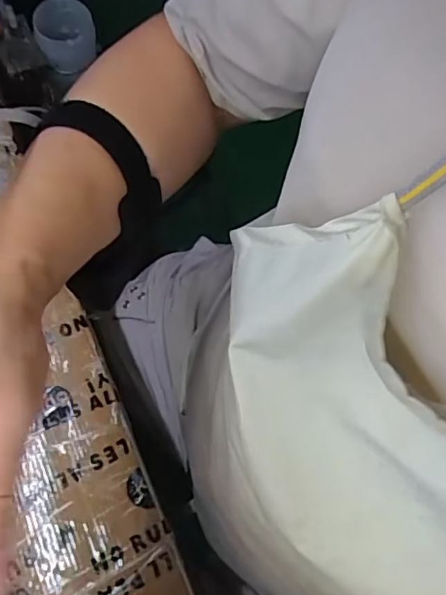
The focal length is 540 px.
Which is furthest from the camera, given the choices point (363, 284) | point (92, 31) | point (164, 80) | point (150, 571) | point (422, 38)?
point (92, 31)

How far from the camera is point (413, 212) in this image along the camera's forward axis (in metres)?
0.209

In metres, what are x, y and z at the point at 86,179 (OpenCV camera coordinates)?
(-0.069, -0.059, 0.270)

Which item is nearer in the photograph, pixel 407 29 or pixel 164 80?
pixel 407 29

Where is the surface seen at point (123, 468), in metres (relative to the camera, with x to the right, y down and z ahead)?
(-0.082, 0.141, 0.436)

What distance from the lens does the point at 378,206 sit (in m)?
0.213

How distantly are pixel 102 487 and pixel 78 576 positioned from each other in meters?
0.066

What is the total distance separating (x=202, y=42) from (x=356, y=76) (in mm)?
114

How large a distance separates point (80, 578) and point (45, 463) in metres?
0.091

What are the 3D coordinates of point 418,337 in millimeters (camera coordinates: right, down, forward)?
(79, 16, 223)

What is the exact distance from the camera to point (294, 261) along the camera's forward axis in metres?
0.254

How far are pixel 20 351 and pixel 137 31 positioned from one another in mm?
224

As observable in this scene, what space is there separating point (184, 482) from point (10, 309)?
1.236 ft

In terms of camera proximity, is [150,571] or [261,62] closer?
[261,62]

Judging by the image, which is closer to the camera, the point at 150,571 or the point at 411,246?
the point at 411,246

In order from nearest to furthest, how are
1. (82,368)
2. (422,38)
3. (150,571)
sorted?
(422,38)
(150,571)
(82,368)

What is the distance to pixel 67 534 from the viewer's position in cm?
41.5

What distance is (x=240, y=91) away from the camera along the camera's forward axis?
1.061ft

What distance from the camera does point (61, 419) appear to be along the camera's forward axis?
447 millimetres

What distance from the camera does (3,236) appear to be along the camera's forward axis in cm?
22.9

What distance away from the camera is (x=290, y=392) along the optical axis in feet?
0.918

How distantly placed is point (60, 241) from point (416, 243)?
15.3 centimetres

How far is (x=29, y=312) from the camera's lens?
0.717ft
